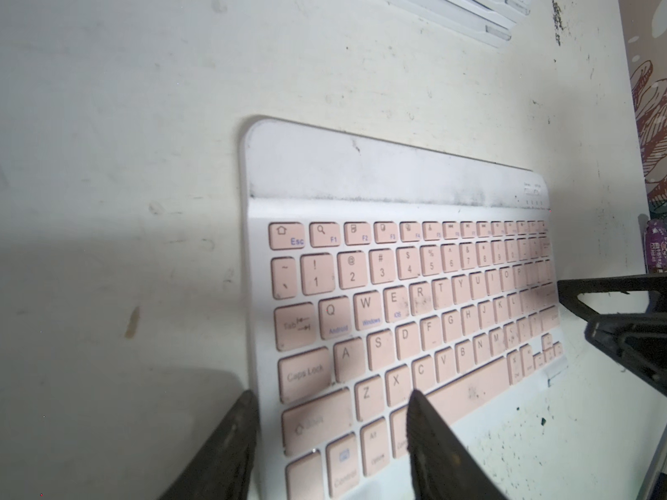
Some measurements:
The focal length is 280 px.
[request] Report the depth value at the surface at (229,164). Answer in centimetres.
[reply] About 9.7 centimetres.
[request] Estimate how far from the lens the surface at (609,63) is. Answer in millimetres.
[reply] About 388 millimetres.
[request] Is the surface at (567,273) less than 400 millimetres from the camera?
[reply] Yes.
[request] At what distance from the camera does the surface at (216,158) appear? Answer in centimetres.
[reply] About 9.5 centimetres.
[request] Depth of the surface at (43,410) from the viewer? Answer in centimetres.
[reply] About 6.8 centimetres.
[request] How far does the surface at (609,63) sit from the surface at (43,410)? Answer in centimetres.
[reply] About 62.0 centimetres.
